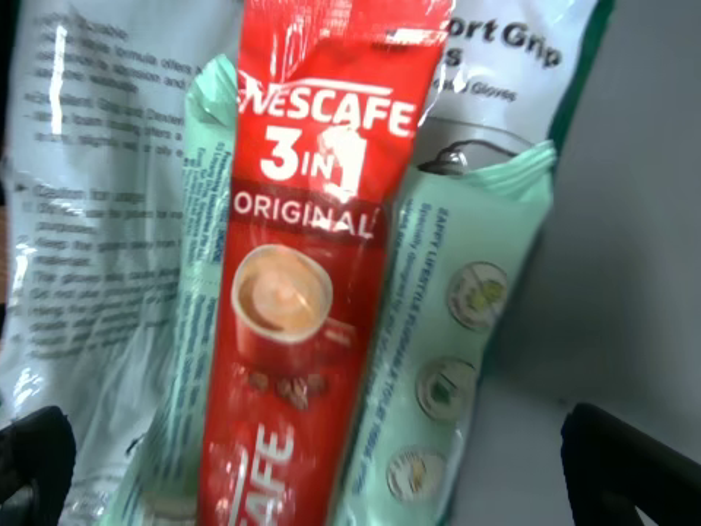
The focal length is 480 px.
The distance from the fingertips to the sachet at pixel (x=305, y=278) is 35 millimetres.
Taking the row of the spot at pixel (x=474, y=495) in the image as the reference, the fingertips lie above it.
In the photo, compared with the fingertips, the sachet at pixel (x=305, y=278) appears higher.
